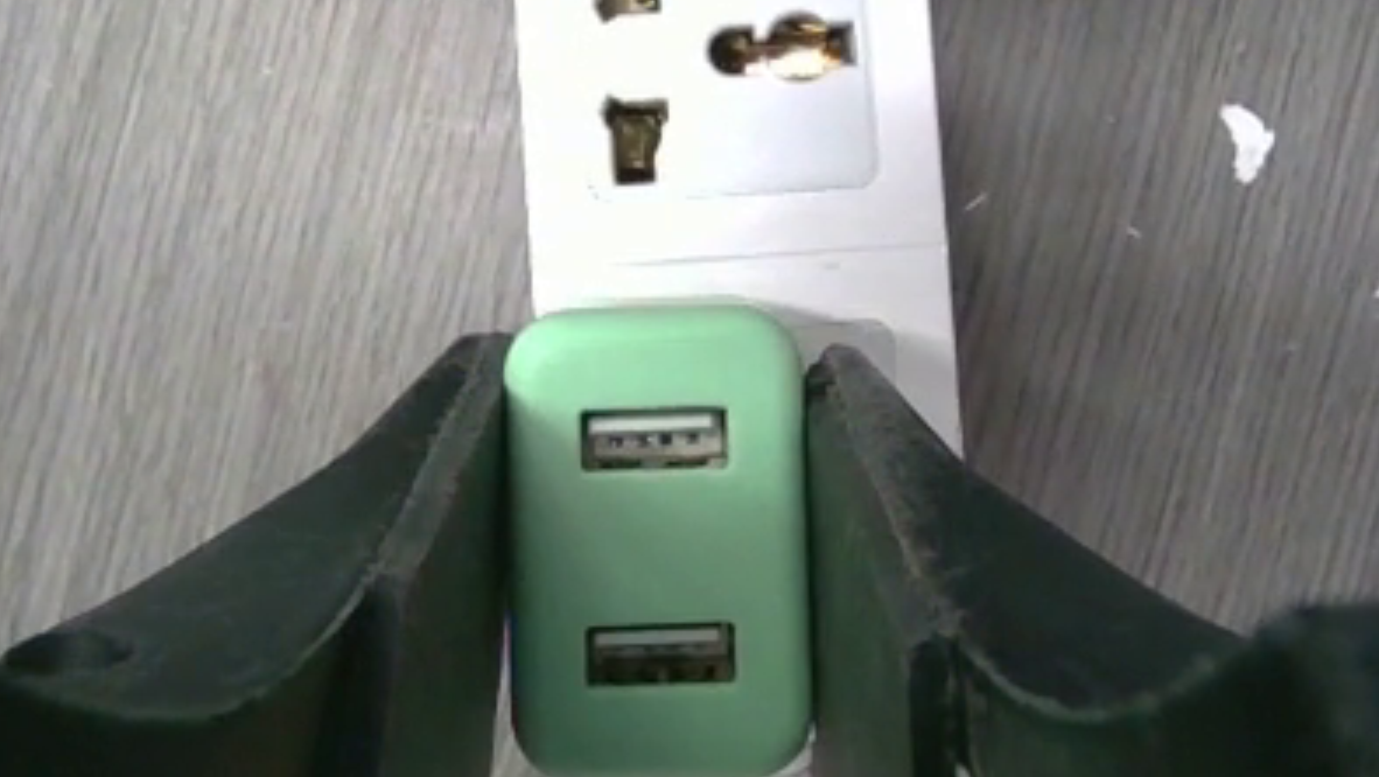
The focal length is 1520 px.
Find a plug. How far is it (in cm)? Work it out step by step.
Location: (652, 393)
Opposite edges: (507, 546), (801, 542)
Size in the image = sqrt((801 - 507)**2 + (546 - 542)**2) = 294 px
True size ~ 2.5 cm
Depth = focal length * true size / size in the image = 1520 * 2.5 / 294 = 12.9 cm
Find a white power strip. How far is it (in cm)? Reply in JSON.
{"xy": [726, 54], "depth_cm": 17.9}
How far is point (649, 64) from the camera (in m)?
0.178
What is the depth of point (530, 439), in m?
0.127
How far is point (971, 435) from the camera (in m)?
0.208
